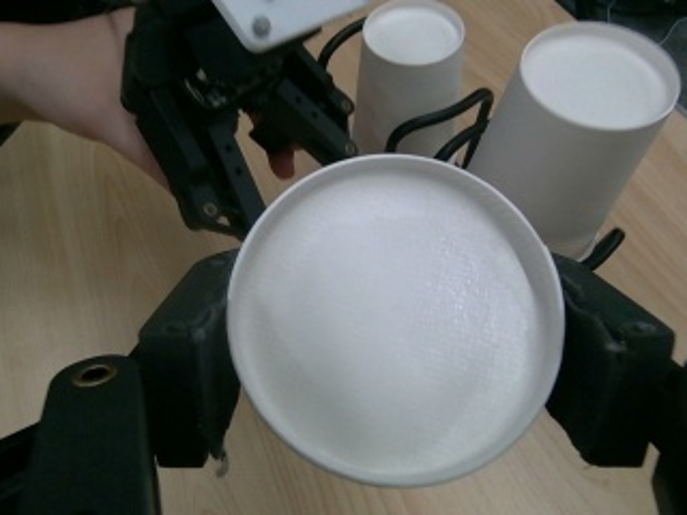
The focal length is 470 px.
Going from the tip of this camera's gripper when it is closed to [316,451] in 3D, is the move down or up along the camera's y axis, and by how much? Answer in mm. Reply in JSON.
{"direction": "down", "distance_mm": 24}

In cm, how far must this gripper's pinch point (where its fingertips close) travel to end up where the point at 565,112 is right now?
11.0

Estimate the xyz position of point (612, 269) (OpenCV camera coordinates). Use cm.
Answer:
(19.7, 0.9, 33.9)

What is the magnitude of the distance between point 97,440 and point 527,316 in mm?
66

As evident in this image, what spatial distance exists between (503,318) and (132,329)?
1.040 feet

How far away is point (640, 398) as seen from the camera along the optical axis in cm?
6.9

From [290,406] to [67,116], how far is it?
209 mm

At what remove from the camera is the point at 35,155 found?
0.419 metres

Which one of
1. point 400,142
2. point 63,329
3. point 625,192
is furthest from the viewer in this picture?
point 625,192

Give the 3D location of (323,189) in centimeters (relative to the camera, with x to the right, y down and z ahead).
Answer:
(-0.4, -1.2, 8.5)

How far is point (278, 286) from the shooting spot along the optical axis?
0.082 m

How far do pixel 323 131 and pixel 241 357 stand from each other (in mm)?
164

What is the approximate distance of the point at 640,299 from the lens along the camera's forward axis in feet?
1.074

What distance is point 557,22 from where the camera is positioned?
0.469 metres

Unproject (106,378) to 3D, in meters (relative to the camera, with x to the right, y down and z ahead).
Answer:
(-0.033, 0.017, 0.064)

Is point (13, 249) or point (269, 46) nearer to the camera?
point (269, 46)

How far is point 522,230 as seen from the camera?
0.080m

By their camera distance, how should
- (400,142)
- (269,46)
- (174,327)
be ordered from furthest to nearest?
(400,142) > (269,46) > (174,327)

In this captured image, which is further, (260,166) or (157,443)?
(260,166)

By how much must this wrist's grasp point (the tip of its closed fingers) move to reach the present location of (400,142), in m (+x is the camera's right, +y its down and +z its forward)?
(0.024, -0.074, 0.160)

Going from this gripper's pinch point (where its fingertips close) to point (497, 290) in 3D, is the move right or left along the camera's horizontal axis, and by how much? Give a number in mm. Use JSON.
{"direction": "right", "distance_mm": 18}

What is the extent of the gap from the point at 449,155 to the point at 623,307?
7.18 inches

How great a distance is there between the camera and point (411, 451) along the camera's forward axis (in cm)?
7.3

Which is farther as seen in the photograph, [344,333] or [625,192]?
[625,192]

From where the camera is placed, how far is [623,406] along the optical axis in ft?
0.229

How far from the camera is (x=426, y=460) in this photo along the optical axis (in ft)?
0.239

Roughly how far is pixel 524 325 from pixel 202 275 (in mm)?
58
